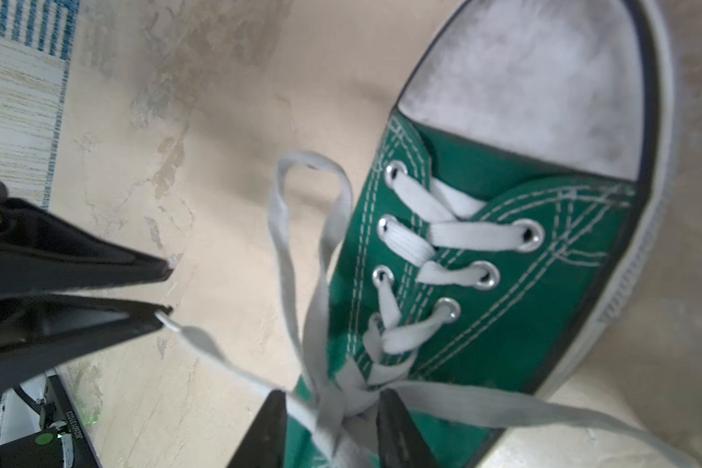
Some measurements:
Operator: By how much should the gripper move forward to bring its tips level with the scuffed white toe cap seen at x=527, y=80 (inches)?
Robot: 1.4 in.
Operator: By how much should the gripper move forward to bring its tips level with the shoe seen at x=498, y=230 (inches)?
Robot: 0.9 in.
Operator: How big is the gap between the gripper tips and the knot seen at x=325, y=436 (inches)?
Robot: 0.3 in.
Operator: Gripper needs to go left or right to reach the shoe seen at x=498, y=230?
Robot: Right.
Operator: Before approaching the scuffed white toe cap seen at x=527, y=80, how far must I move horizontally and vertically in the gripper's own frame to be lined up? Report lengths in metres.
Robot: 0.056 m to the right; 0.081 m up.
